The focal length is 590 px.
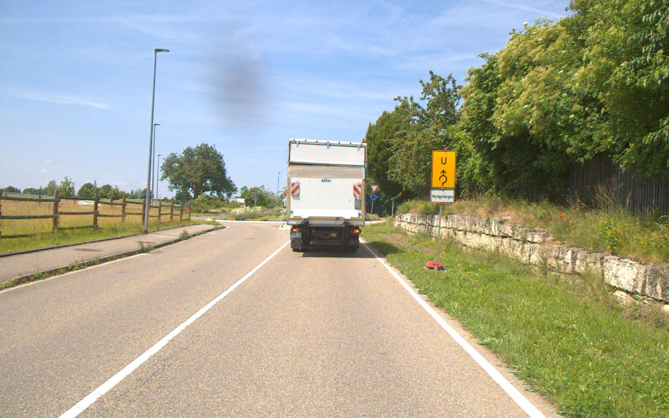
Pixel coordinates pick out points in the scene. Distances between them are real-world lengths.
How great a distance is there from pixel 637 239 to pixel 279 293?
6.52 m

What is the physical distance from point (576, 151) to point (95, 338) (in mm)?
12350

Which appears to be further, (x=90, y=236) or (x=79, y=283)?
(x=90, y=236)

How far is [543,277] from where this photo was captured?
1257cm

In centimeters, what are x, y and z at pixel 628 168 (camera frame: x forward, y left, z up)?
(1285, -647, 84)

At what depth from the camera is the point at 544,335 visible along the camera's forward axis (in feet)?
24.5

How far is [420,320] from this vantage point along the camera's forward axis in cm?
854

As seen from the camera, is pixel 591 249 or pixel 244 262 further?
pixel 244 262

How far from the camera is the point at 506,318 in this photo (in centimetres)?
814

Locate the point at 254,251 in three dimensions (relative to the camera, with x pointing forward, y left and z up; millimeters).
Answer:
(21654, 2909, -1468)

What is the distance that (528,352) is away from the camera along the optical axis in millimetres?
6317

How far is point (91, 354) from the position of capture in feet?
20.5

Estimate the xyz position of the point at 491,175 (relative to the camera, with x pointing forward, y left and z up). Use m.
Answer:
(22.96, -6.16, 1.23)

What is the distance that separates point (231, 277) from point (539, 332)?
7.88 meters

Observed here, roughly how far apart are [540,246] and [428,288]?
4.16m

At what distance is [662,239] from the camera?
949 centimetres

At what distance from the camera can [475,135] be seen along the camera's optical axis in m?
19.6

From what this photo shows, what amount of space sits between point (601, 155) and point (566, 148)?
1.14 meters

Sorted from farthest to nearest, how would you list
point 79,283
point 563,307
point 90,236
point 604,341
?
point 90,236
point 79,283
point 563,307
point 604,341

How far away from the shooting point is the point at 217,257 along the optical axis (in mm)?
18458

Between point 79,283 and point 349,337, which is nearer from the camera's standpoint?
point 349,337

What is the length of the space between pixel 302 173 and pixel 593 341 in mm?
12359

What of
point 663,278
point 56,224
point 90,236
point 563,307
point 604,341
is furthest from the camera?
point 90,236
